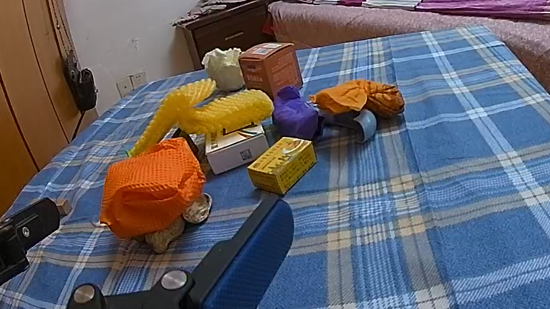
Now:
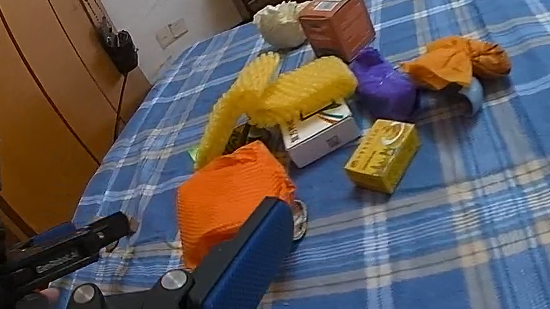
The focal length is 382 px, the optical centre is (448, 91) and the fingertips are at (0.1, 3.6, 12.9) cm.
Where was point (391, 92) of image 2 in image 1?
[299, 117]
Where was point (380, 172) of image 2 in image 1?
[275, 171]
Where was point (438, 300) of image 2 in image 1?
[301, 274]
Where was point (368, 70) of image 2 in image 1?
[286, 102]
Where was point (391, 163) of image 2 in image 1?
[286, 166]
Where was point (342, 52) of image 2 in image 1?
[269, 90]
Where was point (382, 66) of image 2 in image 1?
[298, 100]
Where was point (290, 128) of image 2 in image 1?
[213, 139]
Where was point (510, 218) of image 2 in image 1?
[376, 215]
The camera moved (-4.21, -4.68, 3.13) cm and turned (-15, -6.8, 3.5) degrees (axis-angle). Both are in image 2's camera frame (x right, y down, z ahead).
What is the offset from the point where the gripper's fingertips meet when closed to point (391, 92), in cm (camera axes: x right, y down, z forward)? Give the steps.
In image 1: (299, 117)
Lens distortion: small
With the camera's turn undone = (299, 117) rotated by (15, 6.8, -3.5) degrees = (346, 24)
Shift in y = 24 - 92 = -68 px
Pixels from centre = 24 - 91 = -67 px
Depth = (focal length * move down - pixels from centre * move ahead) / shift = (382 * (-4.68) - (-67) * 3.13) / (-68) = (-1787.76 - (-209.71)) / (-68) = -1578.05 / (-68) = 23.2 cm
Right of the camera = (x - centre x) * depth / focal length = (391 - 448) * 23.2 / 382 = -3.5 cm
Down from the camera = (y - centre y) * depth / focal length = (92 - 91) * 23.2 / 382 = 0.1 cm
Offset = (right, down, depth) - fingertips = (-3.5, 0.1, 23.2) - (0.1, 3.6, 12.9) = (-3.6, -3.5, 10.3) cm
Between the fingers? no
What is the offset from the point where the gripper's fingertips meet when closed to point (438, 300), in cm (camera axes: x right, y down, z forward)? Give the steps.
In image 1: (301, 274)
Lens distortion: large, but it has little effect on this depth
With the camera's turn undone = (301, 274) rotated by (15, 6.8, -3.5) degrees = (368, 165)
Shift in y = 165 - 300 = -135 px
Pixels from centre = 165 - 91 = 74 px
Depth = (focal length * move down - pixels from centre * move ahead) / shift = (382 * (-4.68) - 74 * 3.13) / (-135) = (-1787.76 - 231.62) / (-135) = -2019.38 / (-135) = 15.0 cm
Right of the camera ≈ -0.4 cm
Down from the camera ≈ 9.2 cm
Offset = (right, down, depth) - fingertips = (-0.4, 9.2, 15.0) - (0.1, 3.6, 12.9) = (-0.5, 5.6, 2.1) cm
Between the fingers? no
